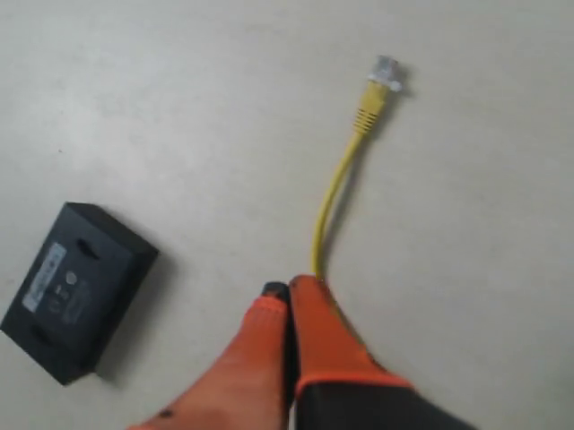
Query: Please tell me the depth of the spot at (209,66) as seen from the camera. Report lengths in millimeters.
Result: about 258 mm
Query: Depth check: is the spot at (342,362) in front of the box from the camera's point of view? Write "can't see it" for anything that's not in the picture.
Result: yes
